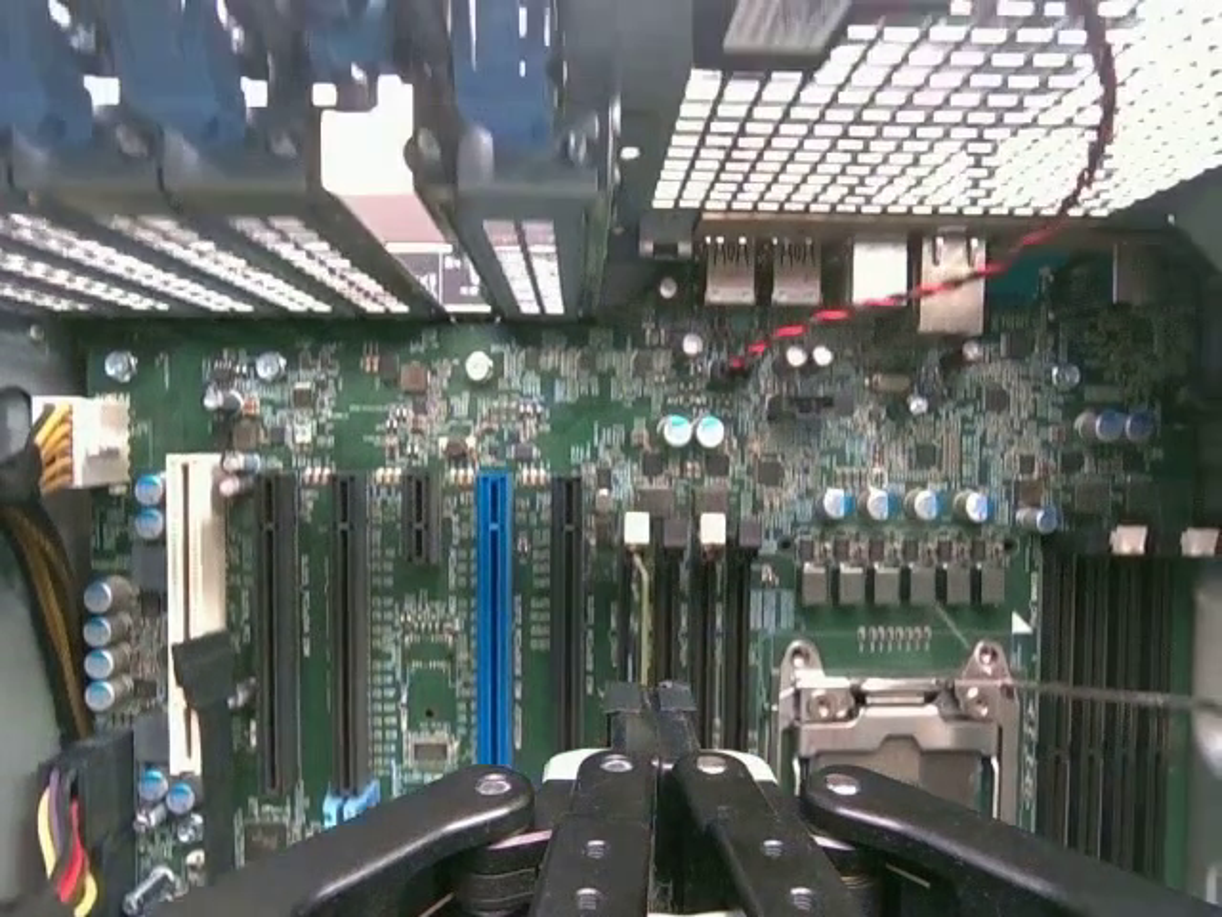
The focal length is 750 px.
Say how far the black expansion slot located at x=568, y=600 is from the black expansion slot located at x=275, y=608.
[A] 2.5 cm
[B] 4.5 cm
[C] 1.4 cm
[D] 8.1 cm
[D] 8.1 cm
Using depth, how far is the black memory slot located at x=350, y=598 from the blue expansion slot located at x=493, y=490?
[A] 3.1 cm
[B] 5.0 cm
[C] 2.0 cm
[B] 5.0 cm
